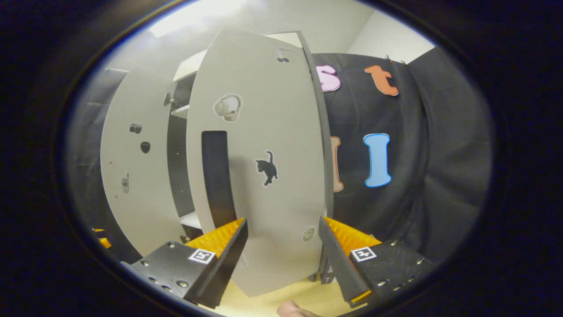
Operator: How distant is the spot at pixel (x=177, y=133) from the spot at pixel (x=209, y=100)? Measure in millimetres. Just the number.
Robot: 398
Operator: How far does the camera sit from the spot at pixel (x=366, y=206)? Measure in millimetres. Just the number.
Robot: 657
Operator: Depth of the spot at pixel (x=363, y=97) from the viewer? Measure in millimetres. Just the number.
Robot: 599
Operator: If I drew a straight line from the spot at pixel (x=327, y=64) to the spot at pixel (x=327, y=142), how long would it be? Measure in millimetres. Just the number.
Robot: 703
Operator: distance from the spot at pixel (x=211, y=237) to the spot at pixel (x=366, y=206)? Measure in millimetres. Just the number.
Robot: 807
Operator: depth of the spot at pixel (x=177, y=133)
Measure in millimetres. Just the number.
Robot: 424
